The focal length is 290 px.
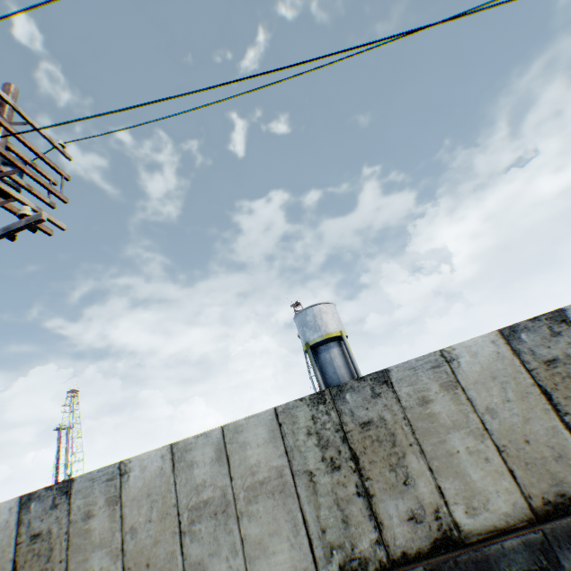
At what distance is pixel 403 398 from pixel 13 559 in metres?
8.70

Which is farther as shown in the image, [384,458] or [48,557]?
[48,557]

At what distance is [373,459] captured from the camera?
17.7 ft

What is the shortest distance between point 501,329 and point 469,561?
13.2 ft

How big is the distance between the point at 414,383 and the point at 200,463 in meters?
4.73

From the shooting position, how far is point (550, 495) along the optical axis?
471cm

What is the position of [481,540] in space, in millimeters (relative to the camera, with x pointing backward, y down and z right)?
(-4646, 4157, 3178)

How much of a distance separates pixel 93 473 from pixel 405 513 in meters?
6.46

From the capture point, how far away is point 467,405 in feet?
17.9

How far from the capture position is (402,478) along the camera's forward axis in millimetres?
5195

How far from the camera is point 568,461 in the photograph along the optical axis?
15.9 ft

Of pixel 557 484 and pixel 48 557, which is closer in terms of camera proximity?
pixel 557 484

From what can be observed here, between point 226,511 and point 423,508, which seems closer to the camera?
point 423,508

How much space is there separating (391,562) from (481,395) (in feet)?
10.7

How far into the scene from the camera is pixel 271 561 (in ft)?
16.7

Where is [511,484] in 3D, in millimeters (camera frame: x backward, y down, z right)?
(-4862, 3386, 3825)

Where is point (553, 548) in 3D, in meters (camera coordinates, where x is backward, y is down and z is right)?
(-4.42, 4.08, 4.13)

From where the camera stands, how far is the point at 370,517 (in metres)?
5.05

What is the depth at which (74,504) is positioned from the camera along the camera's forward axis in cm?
616

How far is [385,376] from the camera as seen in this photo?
5.97 metres

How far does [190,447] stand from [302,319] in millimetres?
19735
